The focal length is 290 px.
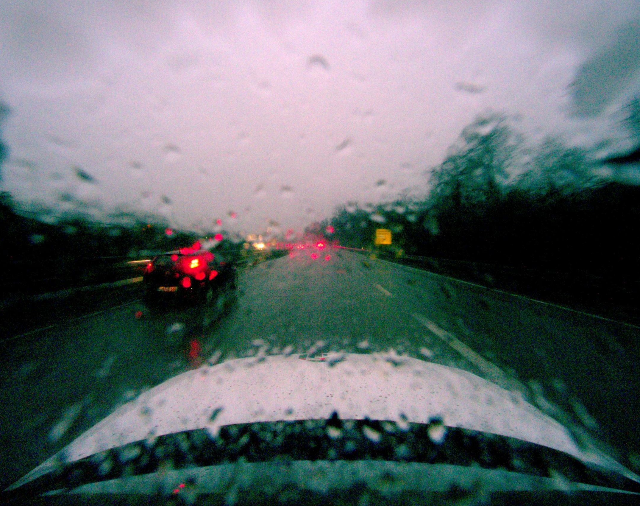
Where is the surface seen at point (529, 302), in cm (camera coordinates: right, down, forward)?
(567, 132, 786)

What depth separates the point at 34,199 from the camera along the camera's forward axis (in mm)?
21629

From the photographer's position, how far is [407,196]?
42.2m

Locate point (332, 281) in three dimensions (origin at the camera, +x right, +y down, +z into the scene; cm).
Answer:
(53, 117, 1195)

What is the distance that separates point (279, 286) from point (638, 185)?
30.1 meters

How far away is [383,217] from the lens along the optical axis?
142 ft

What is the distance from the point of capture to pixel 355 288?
34.1 ft

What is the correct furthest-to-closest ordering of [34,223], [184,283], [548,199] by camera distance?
[548,199], [34,223], [184,283]

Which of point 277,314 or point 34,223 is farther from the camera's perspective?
point 34,223

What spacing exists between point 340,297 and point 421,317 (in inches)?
118

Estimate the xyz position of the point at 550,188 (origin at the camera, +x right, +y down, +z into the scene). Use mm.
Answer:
(30709, -8487, 38251)

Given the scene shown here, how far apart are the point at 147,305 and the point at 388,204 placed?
40.4 metres

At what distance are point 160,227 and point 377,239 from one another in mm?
30572

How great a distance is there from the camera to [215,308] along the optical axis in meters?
6.81

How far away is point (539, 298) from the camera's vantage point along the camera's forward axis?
842 centimetres

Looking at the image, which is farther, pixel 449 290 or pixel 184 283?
pixel 449 290

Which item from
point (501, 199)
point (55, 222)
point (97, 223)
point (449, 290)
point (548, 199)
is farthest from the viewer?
point (501, 199)

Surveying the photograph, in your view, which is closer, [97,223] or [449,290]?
[449,290]

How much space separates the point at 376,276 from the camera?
43510mm

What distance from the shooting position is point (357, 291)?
9.59 m

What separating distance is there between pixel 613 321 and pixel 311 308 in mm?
6237

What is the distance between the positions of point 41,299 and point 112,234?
1235 inches

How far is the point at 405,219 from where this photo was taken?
4267cm
